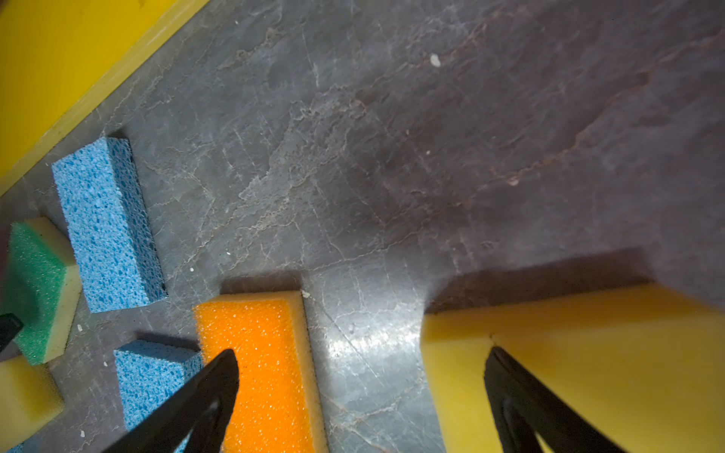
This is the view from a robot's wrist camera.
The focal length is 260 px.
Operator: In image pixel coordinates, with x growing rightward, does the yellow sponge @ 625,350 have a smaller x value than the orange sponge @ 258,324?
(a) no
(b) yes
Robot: a
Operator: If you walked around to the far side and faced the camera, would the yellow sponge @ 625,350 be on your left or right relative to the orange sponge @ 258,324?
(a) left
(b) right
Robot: a
